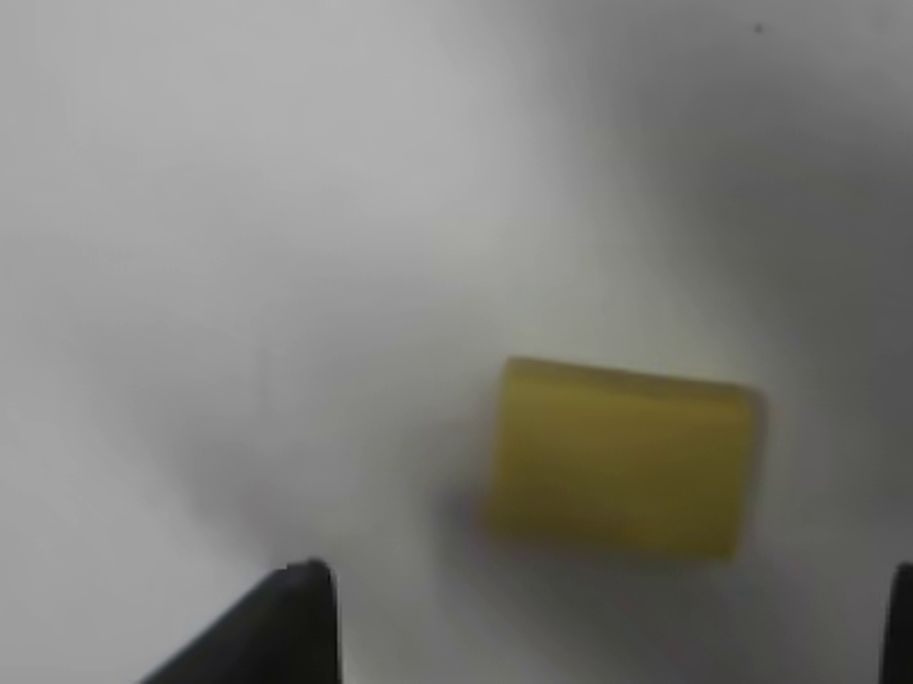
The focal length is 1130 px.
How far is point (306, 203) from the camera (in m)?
0.14
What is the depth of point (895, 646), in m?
0.11
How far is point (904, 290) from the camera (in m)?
0.14
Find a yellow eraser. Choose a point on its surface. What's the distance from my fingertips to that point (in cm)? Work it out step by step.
Where the fingertips would meet: at (606, 680), depth ≈ 12.0 cm
Yellow eraser: at (622, 460), depth ≈ 13.5 cm
Ahead = object depth - fingertip depth = 13.5 - 12.0 = 1.5 cm
Right of the fingertips ≈ 0.2 cm
Down from the fingertips ≈ -2.2 cm
Straight-line distance = sqrt(ahead^2 + right^2 + down^2) = sqrt(1.5^2 + 0.2^2 + (-2.2)^2) = 2.7 cm
